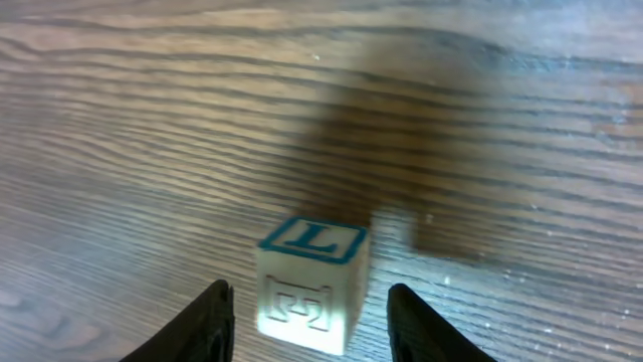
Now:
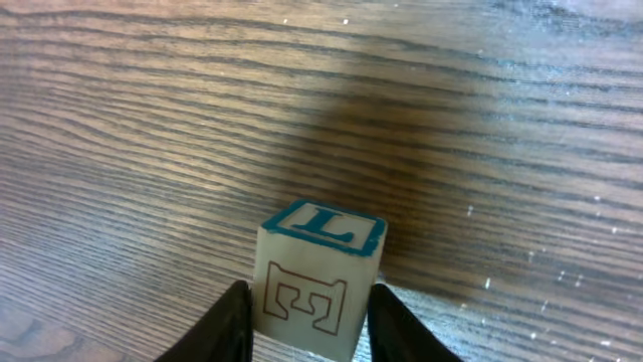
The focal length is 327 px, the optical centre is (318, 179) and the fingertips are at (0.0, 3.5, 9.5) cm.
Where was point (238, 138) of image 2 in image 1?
[231, 157]
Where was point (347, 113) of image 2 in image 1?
[320, 135]
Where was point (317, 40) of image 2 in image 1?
[295, 73]
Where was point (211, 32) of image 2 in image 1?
[204, 66]
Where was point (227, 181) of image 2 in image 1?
[224, 194]
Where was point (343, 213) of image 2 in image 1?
[330, 226]
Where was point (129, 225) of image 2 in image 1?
[142, 233]
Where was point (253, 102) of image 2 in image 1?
[242, 126]
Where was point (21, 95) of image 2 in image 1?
[45, 121]
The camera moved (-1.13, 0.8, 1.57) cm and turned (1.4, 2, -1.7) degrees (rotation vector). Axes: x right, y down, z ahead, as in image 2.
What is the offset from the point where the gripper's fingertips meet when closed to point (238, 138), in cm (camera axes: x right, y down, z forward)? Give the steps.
Same point in image 1: (231, 157)
Lens distortion: small
With the camera's turn undone = (231, 157) rotated by (-1.4, -2, 1.7) degrees = (219, 162)
Shift in y = 162 - 138 = 24 px
Pixels from centre = 162 - 179 = -17 px
Depth = (focal length * move down - pixels from centre * move ahead) / shift = (327 * 0.8 - (-17) * 1.57) / 24 = (261.6 - (-26.69)) / 24 = 288.29 / 24 = 12.0 cm
Right of the camera = (x - centre x) * depth / focal length = (238 - 318) * 12.0 / 327 = -2.9 cm
Down from the camera = (y - centre y) * depth / focal length = (138 - 179) * 12.0 / 327 = -1.5 cm
Offset = (right, down, depth) - fingertips = (-2.9, -1.5, 12.0) - (0.0, 3.5, 9.5) = (-2.9, -5.0, 2.5) cm
Would closing now pinch that exact spot? no
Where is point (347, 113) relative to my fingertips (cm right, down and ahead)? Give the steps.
Same point in image 1: (320, 135)
Lens distortion: small
With the camera's turn undone = (320, 135) rotated by (-1.4, -2, 1.7) degrees = (310, 143)
Shift in x = 310 - 347 = -37 px
Pixels from centre = 310 - 318 = -8 px
Depth = (focal length * move right - pixels from centre * move ahead) / shift = (327 * (-1.13) - (-8) * 1.57) / (-37) = (-369.51 - (-12.56)) / (-37) = -356.95 / (-37) = 9.6 cm
Right of the camera = (x - centre x) * depth / focal length = (347 - 318) * 9.6 / 327 = 0.9 cm
Down from the camera = (y - centre y) * depth / focal length = (113 - 179) * 9.6 / 327 = -1.9 cm
Offset = (right, down, depth) - fingertips = (0.9, -1.9, 9.6) - (0.0, 3.5, 9.5) = (0.9, -5.4, 0.1) cm
Would closing now pinch that exact spot? no
